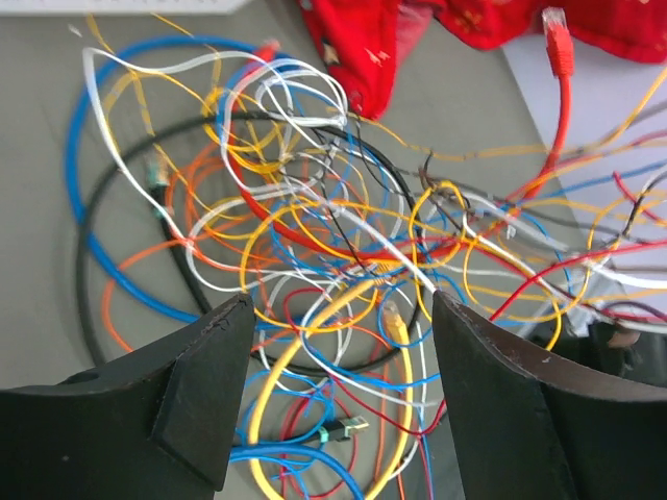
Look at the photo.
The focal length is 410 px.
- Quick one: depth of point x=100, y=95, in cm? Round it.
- The camera is 27 centimetres from point x=100, y=95.
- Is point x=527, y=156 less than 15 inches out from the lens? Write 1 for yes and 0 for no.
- 0
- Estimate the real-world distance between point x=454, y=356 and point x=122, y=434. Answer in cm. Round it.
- They're about 9 centimetres apart.
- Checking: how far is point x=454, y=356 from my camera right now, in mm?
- That's 118 millimetres.
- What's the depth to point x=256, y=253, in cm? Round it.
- Point x=256, y=253 sits about 31 centimetres away.
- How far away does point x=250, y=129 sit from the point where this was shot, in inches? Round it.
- 13 inches from the camera.
